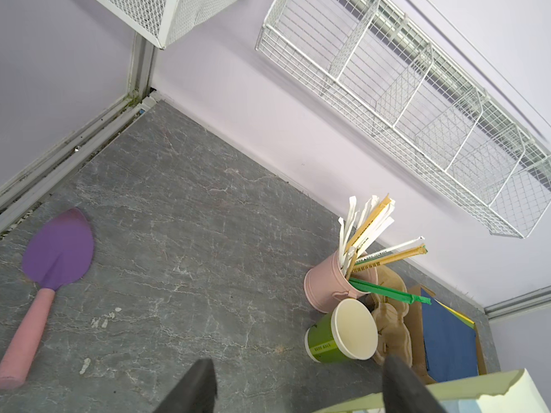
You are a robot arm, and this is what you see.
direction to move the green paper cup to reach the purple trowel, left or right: left
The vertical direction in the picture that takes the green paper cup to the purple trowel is up.
